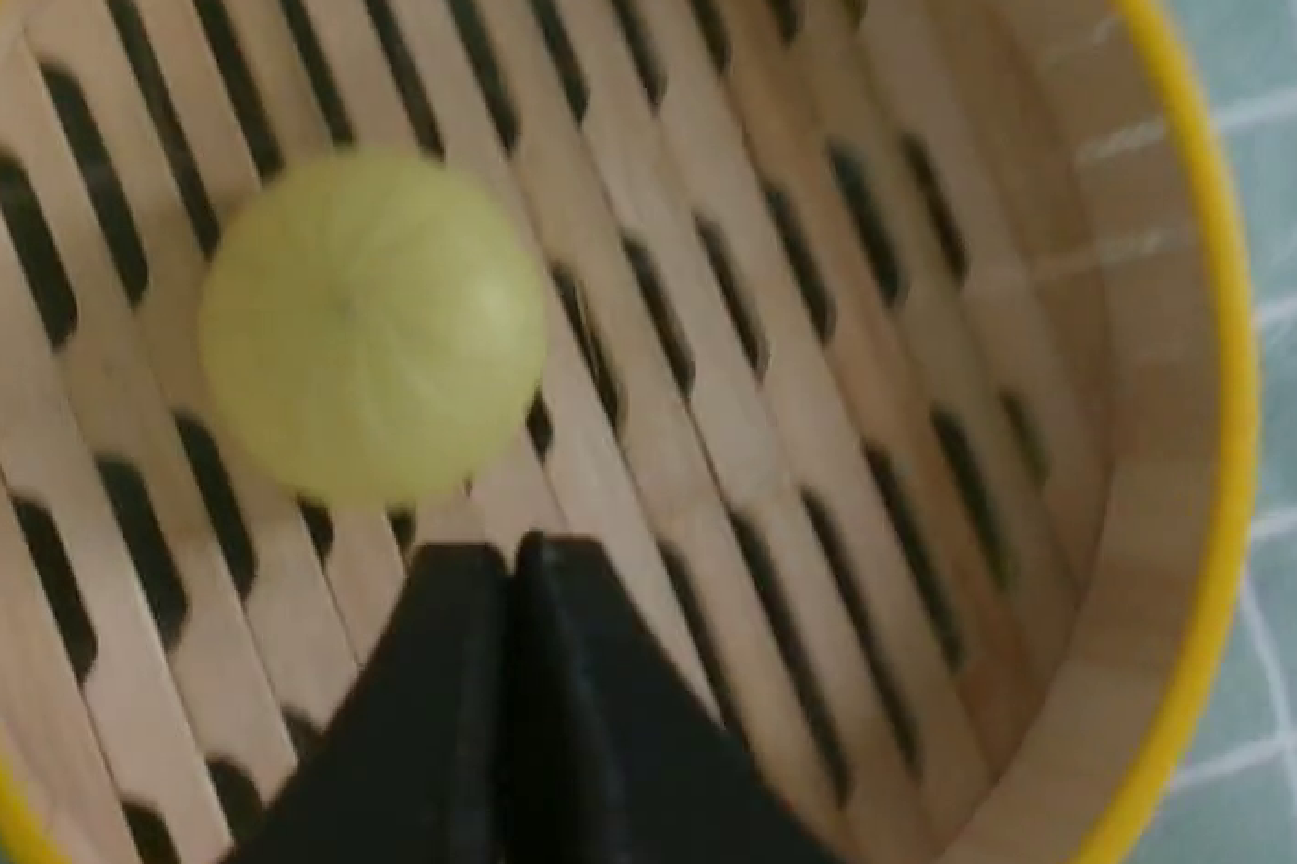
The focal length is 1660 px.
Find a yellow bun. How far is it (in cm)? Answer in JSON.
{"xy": [369, 328], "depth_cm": 25.0}
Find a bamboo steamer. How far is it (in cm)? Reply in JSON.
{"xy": [1126, 150], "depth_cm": 28.9}
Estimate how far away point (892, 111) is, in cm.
30.2
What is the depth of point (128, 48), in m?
0.281
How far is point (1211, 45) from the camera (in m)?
0.328
